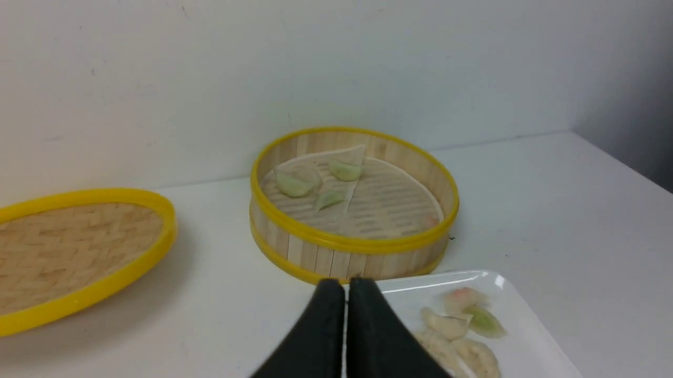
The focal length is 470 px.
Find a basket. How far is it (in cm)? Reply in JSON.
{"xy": [314, 253], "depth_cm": 49.9}
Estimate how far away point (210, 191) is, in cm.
64.1
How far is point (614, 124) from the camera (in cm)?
98.7
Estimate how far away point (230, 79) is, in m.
0.581
